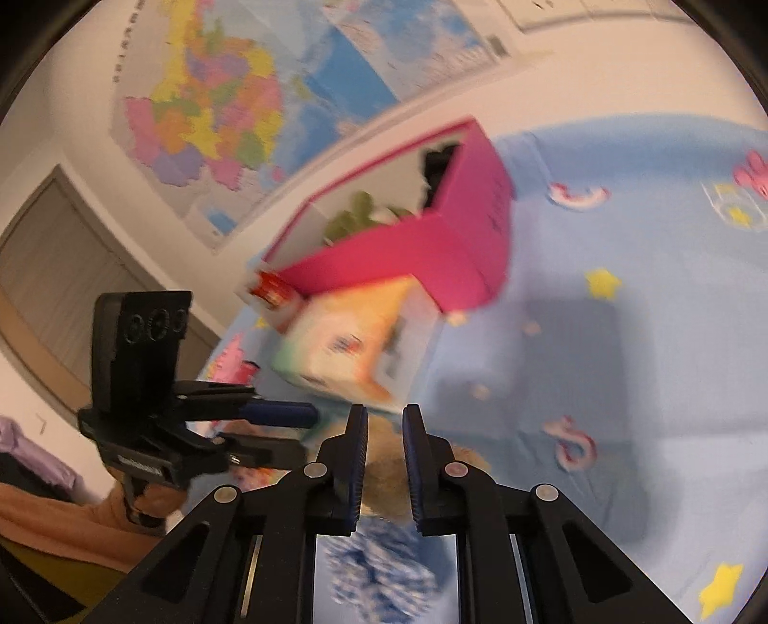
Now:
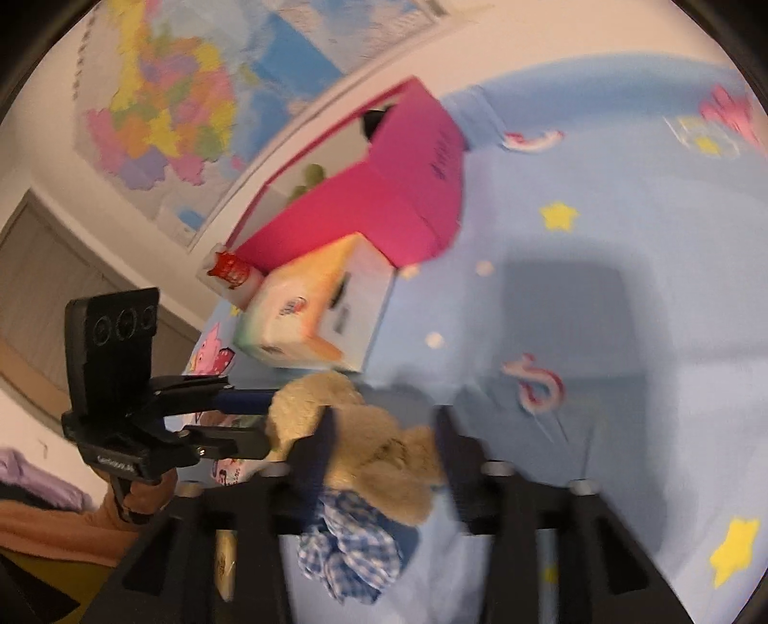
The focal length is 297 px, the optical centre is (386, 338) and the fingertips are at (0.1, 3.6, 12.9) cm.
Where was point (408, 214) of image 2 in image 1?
[466, 266]
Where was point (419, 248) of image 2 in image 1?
[467, 296]
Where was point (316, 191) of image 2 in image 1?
[377, 231]
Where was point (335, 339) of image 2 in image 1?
[386, 382]
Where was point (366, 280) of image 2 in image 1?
[417, 324]
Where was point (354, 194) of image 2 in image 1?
[418, 241]
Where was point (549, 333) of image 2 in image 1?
[587, 398]
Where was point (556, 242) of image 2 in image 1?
[598, 307]
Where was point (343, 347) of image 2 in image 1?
[392, 390]
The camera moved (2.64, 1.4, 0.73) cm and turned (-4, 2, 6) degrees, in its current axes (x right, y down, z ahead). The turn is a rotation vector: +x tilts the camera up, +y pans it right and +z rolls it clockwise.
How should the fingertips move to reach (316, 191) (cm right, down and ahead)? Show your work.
Match in image 1: (377, 231)
Lens distortion: too large to triangulate
Estimated depth ≈ 17.2 cm
Right of the camera ≈ -4.6 cm
Down from the camera ≈ -9.6 cm
From the fingertips = (right, down, depth) − fingertips = (-4.6, -9.6, 17.2) − (0.1, 3.6, 12.9) = (-4.7, -13.2, 4.3) cm
Would closing now pinch that exact spot? no
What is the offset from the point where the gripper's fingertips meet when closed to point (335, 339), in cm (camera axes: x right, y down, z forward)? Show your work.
Match in image 1: (386, 382)
Lens distortion: small
Without the rotation = (386, 382) rotated by (4, -2, -6) degrees = (379, 361)
Disparity in x = 379 − 335 = 44 px
Pixels from centre = 379 − 386 = -7 px
Depth = (focal length × move right − pixels from centre × move ahead) ÷ disparity = (297 × 2.64 − (-7) × 0.73) ÷ 44 = (784.08 − (-5.11)) ÷ 44 = 789.19 ÷ 44 = 17.9 cm
Right of the camera = (x − centre x) × depth ÷ focal length = (335 − 386) × 17.9 ÷ 297 = -3.1 cm
Down from the camera = (y − centre y) × depth ÷ focal length = (339 − 338) × 17.9 ÷ 297 = 0.1 cm
From the fingertips = (right, down, depth) − fingertips = (-3.1, 0.1, 17.9) − (0.1, 3.6, 12.9) = (-3.2, -3.5, 5.0) cm
Would closing now pinch that exact spot? no
